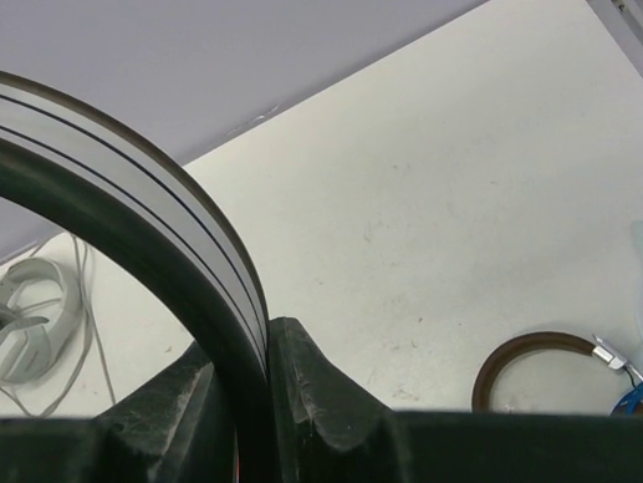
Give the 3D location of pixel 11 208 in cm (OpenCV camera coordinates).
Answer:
(-50.8, -5.5, 83.6)

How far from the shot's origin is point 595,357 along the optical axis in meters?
0.515

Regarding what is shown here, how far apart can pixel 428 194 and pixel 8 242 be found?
72.9cm

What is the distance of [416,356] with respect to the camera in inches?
23.90

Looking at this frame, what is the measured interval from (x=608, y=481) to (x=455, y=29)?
776 mm

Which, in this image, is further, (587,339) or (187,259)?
(587,339)

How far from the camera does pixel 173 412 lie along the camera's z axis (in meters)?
0.076

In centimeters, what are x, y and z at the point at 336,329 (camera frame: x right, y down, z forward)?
(1.6, 10.6, 65.4)

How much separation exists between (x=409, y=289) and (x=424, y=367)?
91mm

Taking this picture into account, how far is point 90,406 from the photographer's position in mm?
755

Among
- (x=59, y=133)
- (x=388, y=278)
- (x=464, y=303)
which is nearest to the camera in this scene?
(x=59, y=133)

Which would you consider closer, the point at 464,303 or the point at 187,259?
the point at 187,259

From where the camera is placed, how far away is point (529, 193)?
0.623 metres

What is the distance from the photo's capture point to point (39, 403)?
794 millimetres

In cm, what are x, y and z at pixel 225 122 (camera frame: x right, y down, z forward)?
(-14.4, -17.7, 80.1)

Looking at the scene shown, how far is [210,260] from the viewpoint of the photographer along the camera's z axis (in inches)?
3.79

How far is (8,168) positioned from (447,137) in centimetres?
65.3

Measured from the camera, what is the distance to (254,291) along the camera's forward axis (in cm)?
11.2

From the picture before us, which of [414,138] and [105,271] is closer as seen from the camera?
[414,138]

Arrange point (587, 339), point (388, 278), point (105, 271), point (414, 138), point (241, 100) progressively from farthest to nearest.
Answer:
point (105, 271) > point (241, 100) > point (414, 138) > point (388, 278) > point (587, 339)

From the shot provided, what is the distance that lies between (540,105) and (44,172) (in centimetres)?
66.2

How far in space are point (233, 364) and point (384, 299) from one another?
55.8 cm

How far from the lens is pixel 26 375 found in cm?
77.2
